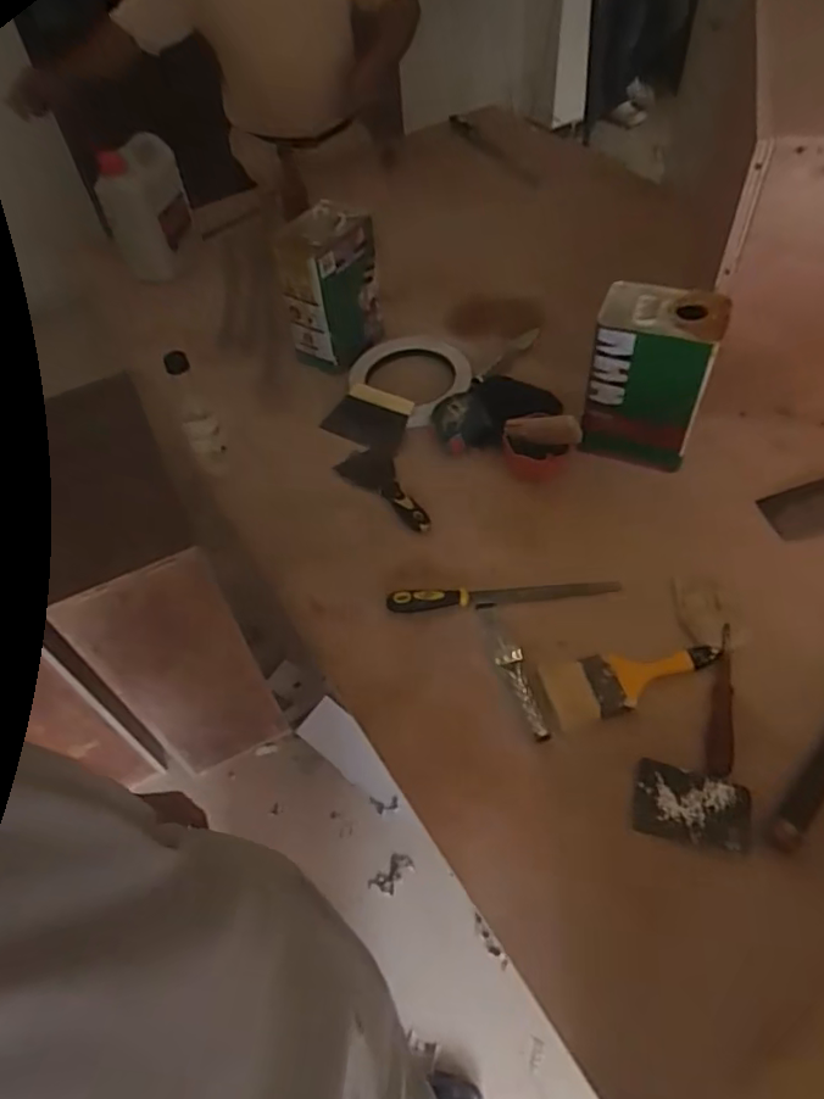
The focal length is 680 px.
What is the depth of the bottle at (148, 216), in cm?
142.1
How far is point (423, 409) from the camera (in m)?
1.155
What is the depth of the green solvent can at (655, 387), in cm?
97.1
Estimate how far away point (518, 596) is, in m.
0.889
